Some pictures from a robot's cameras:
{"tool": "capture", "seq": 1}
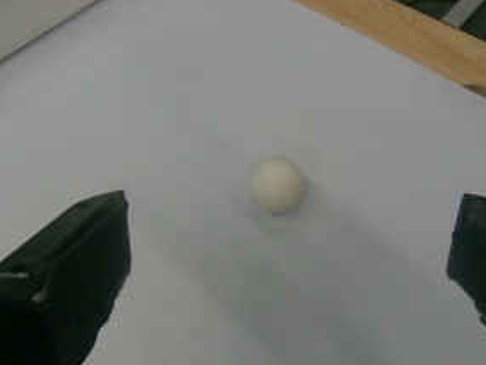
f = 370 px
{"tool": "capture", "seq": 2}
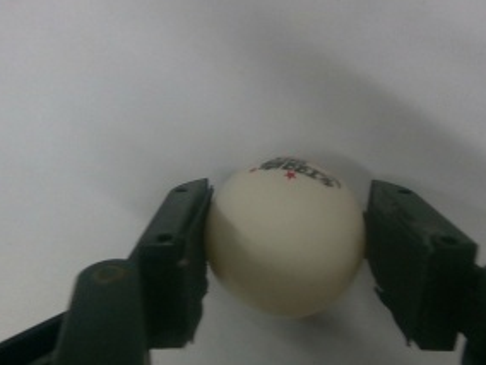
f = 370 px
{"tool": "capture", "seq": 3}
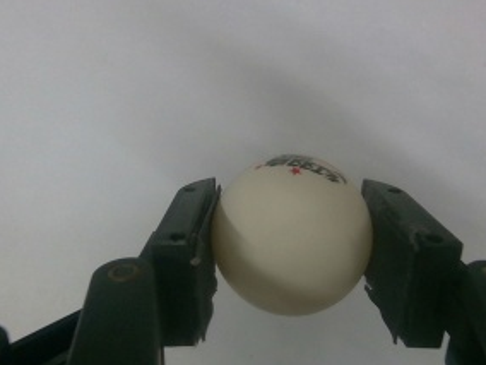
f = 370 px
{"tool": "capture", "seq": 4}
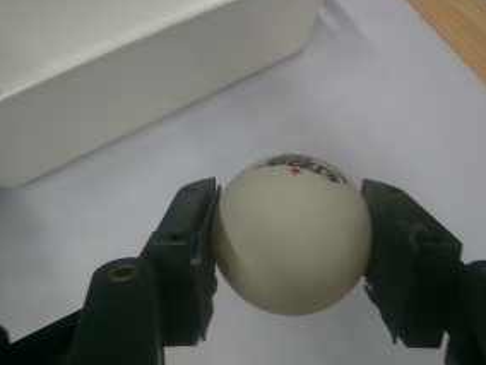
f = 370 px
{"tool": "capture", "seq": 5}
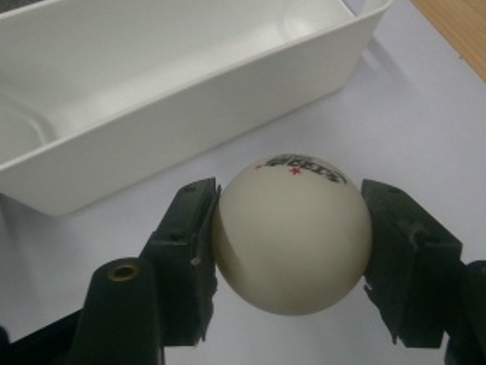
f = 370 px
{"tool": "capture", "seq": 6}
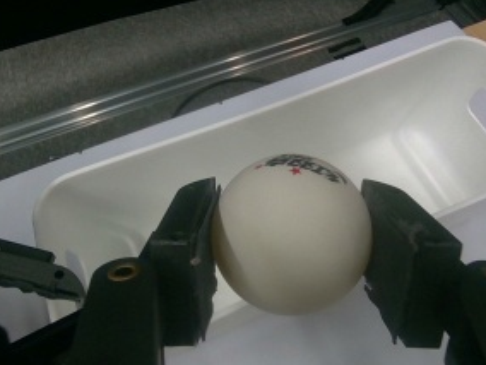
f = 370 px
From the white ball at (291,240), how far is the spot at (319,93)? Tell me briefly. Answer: ~158 mm
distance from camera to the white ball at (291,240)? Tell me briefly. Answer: Approximately 75 mm.
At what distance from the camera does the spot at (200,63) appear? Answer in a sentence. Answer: It's about 1224 mm away.
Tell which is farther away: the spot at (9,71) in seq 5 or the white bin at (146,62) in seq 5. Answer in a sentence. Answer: I'd go with the white bin at (146,62) in seq 5.
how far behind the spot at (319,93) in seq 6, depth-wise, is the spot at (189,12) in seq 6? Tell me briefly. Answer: Just about 1120 mm.
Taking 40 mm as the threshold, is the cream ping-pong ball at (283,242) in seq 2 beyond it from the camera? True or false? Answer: True.
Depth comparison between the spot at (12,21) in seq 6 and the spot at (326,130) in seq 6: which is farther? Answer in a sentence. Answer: The spot at (12,21) in seq 6 is further.
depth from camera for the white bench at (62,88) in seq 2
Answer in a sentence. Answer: It's 118 mm away.
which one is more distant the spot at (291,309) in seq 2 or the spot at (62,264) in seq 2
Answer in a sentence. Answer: The spot at (62,264) in seq 2 lies farther out.
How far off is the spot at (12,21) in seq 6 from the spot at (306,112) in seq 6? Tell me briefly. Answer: Approximately 1128 mm.
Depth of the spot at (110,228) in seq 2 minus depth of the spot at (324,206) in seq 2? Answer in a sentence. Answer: The gap is 43 mm.
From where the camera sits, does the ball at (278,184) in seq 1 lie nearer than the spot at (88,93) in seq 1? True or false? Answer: True.
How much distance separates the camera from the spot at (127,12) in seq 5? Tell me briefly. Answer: Roughly 255 mm.
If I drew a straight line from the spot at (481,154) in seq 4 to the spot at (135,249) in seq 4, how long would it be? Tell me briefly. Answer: Close to 271 mm.
